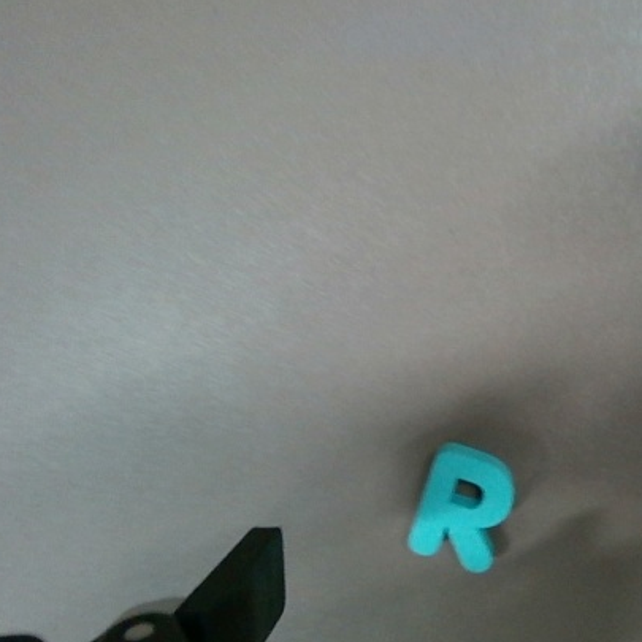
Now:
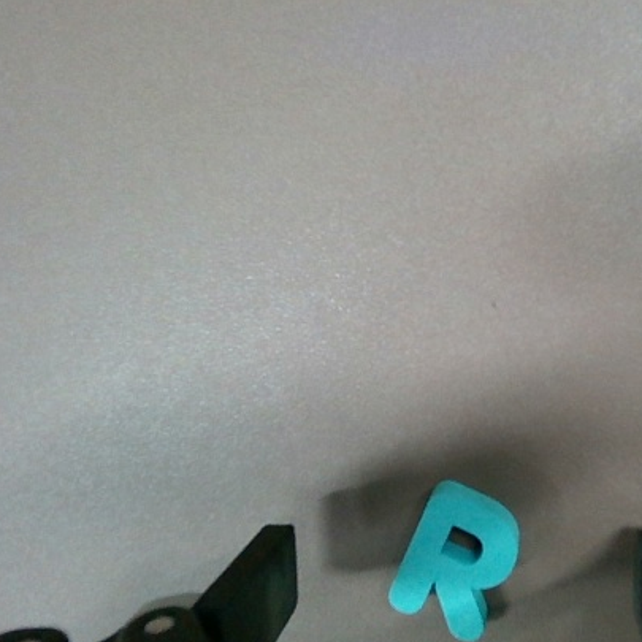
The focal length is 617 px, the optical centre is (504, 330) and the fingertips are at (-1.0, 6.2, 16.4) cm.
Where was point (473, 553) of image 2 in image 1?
[476, 500]
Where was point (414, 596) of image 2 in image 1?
[429, 541]
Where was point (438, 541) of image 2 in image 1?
[445, 492]
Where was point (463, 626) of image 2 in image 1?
[474, 561]
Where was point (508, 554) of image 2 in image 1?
[506, 498]
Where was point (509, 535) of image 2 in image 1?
[506, 482]
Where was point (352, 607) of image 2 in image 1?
[372, 547]
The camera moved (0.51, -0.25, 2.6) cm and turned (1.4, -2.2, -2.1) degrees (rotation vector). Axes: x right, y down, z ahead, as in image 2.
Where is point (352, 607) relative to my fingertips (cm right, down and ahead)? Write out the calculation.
Same point in image 1: (372, 547)
Lens distortion: small
With the camera's turn undone = (372, 547) rotated by (-1.4, 2.2, 2.1) degrees = (387, 558)
Parallax in y = 558 − 607 = -49 px
Pixels from centre = 558 − 330 = 228 px
Depth = (focal length × move down − pixels from centre × move ahead) / parallax = (617 × (-0.25) − 228 × 2.6) / (-49) = (-154.25 − 592.8) / (-49) = -747.05 / (-49) = 15.2 cm
Right of the camera = (x − centre x) × depth / focal length = (352 − 504) × 15.2 / 617 = -3.7 cm
Down from the camera = (y − centre y) × depth / focal length = (607 − 330) × 15.2 / 617 = 6.8 cm
From the fingertips = (right, down, depth) − fingertips = (-3.7, 6.8, 15.2) − (-1.0, 6.2, 16.4) = (-2.7, 0.6, -1.2) cm
Between the fingers? maybe
